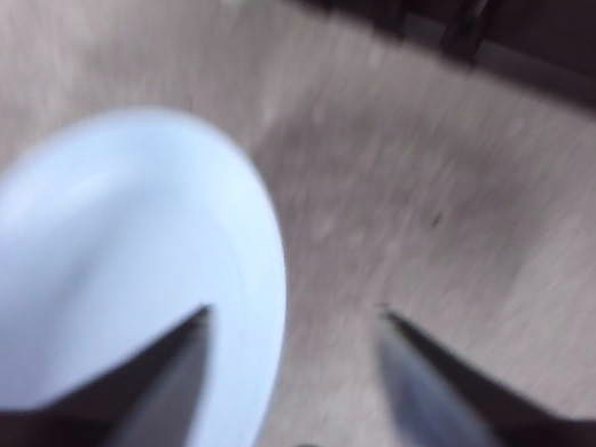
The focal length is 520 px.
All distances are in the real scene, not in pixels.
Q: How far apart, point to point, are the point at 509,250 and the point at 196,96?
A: Looks like 26.5 cm.
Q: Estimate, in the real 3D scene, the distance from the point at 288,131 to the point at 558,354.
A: roughly 23.7 cm
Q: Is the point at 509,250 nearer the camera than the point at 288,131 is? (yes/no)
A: Yes.
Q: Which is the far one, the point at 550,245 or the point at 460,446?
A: That would be the point at 550,245.
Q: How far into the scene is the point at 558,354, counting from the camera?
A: The depth is 32.1 cm.
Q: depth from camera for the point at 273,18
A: It's roughly 40.2 cm from the lens.
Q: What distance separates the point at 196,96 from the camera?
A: That's 42.2 cm.
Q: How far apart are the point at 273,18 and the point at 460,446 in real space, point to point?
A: Roughly 37.6 cm in a straight line.
